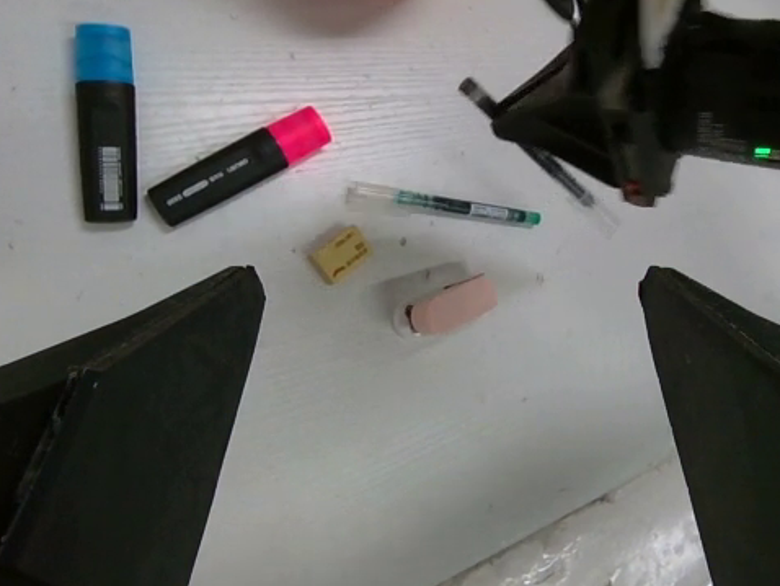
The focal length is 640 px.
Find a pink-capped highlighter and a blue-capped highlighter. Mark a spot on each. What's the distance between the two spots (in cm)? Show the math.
Pink-capped highlighter: pixel (292, 139), depth ≈ 36.9 cm
Blue-capped highlighter: pixel (106, 123), depth ≈ 32.3 cm
Offset across the image ≈ 8.3 cm
Depth offset = 36.9 - 32.3 = 4.6 cm
Total distance = √(offset across the image² + depth offset²) = √(8.3² + 4.6²) = 9.5 cm
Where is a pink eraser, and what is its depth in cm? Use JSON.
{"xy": [462, 302], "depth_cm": 38.3}
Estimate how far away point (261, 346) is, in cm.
35.4
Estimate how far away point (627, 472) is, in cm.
46.5
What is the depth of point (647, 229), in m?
0.521
